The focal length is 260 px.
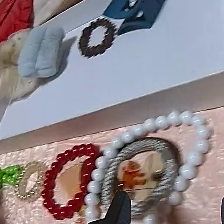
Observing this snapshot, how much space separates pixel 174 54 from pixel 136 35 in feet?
0.225

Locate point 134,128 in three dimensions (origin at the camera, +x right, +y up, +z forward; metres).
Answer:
(0.016, -0.012, 0.190)

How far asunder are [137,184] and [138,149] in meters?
0.026

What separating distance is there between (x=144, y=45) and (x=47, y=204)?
17.2 cm

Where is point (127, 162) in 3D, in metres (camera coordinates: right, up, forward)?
(0.010, -0.035, 0.179)

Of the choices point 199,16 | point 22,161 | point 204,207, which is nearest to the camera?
point 204,207

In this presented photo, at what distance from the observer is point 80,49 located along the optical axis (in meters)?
0.322

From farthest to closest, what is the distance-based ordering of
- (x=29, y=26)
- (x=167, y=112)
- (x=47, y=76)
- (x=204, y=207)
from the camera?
(x=29, y=26) > (x=47, y=76) > (x=167, y=112) > (x=204, y=207)

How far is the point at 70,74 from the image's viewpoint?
0.309 metres

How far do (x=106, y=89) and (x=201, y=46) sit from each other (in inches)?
3.76

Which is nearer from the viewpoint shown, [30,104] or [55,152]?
[55,152]

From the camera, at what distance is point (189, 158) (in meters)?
0.155

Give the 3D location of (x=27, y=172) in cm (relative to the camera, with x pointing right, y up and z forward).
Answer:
(-8.8, -5.9, 25.5)

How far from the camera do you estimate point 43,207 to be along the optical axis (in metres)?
0.215

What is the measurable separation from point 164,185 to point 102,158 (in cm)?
5.4

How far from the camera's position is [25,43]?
1.060 feet

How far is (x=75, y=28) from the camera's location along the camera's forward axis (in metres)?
0.387

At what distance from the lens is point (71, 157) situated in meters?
0.224

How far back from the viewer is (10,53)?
376 mm

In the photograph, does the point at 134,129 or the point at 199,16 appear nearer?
the point at 134,129

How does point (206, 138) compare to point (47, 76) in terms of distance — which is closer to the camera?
point (206, 138)

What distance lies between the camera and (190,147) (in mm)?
162

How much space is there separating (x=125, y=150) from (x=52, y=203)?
81mm
